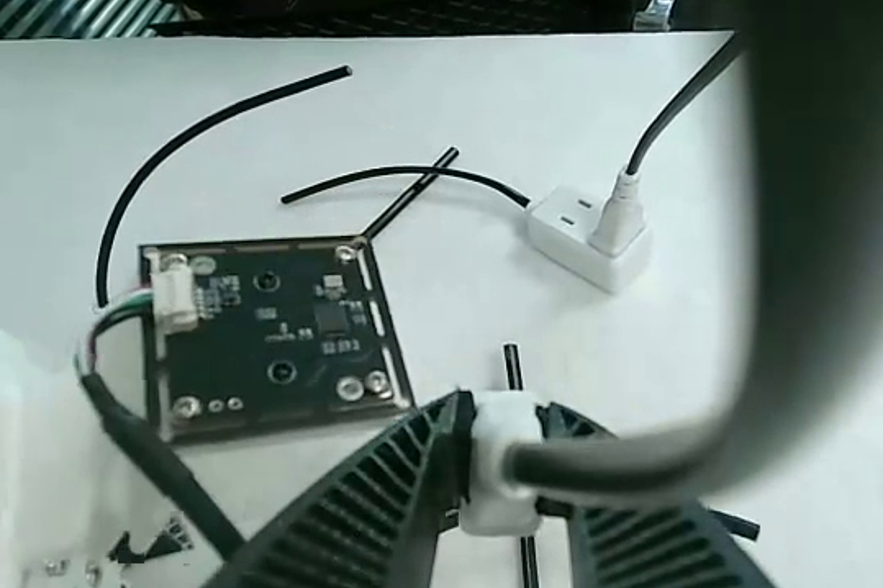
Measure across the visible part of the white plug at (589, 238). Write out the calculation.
True span ≈ 4.9 cm
Edge pixels: (540, 250), (646, 225)
Apparent span = √((646 - 540)² + (250 - 225)²) = 109 px
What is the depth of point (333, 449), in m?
0.283
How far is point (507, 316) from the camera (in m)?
0.309
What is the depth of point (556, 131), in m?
0.373
